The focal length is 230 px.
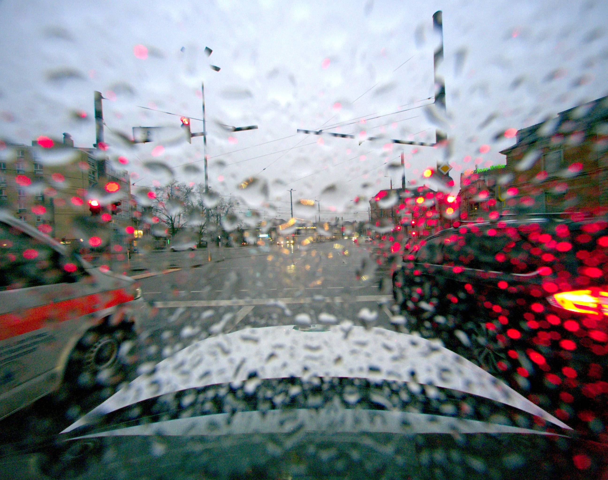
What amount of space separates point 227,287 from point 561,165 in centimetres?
3421

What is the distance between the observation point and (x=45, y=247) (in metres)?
1.98

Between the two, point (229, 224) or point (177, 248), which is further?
point (229, 224)

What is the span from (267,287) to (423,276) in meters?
4.79

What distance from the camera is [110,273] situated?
2.55 meters

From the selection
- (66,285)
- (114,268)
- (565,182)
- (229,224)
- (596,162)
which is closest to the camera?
(66,285)

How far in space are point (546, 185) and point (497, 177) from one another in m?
24.4

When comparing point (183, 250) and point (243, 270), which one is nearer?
point (243, 270)

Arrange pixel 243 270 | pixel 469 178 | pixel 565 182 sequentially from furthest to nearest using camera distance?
1. pixel 565 182
2. pixel 243 270
3. pixel 469 178

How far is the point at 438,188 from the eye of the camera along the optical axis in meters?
9.65

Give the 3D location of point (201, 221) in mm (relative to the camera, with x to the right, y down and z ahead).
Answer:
(-33778, -5424, 71771)

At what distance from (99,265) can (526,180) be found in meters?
36.4

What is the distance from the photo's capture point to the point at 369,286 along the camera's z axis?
23.8 feet

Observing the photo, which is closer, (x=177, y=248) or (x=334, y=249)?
(x=334, y=249)

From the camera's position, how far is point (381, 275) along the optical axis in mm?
9352

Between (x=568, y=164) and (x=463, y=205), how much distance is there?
2485 cm

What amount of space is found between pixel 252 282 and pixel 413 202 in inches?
302

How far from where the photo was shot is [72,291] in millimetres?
2154

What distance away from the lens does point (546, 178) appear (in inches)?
957

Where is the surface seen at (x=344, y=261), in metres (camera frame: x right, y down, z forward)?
(2.35, 1.48, 14.72)

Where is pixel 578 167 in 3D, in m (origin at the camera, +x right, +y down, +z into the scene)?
(26.56, -6.94, 22.38)

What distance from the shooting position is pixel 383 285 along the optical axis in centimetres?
726

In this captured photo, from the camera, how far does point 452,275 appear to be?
10.2 feet
